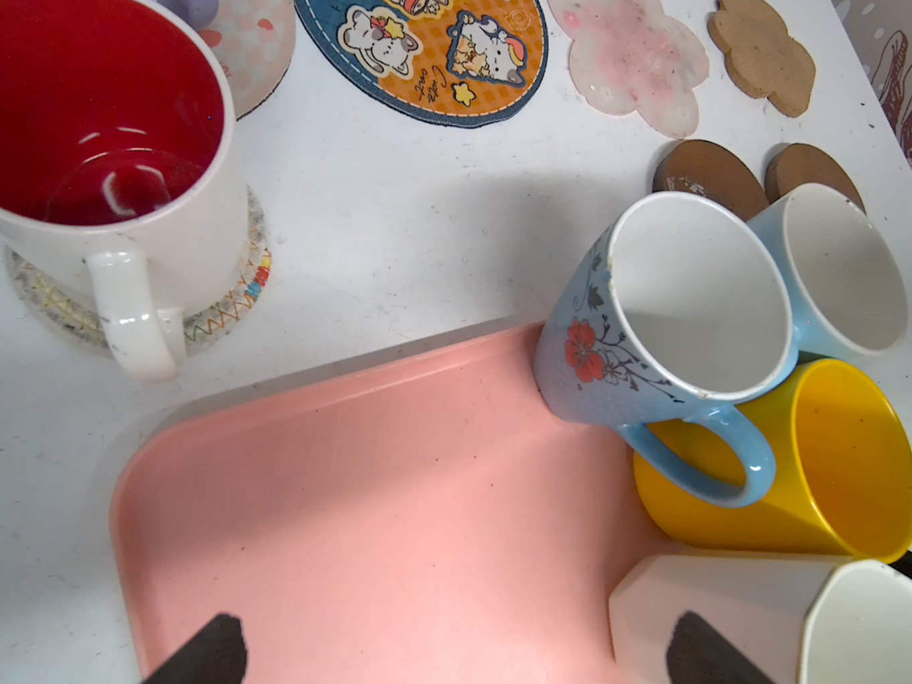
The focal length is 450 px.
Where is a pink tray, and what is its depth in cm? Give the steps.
Position in the image: (422, 529)
Edges: (126, 601), (655, 552)
Size in the image = sqrt((655 - 126)^2 + (601 - 552)^2) = 531 px
Real size: about 25.7 cm
Depth = focal length * real size / size in the image = 450 * 25.7 / 531 = 21.8 cm
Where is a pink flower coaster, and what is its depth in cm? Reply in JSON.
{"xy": [637, 59], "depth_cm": 36.2}
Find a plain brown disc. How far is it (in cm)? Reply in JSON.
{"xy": [704, 171], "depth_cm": 34.4}
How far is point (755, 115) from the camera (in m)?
0.404
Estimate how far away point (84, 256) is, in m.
0.135
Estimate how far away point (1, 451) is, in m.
0.179
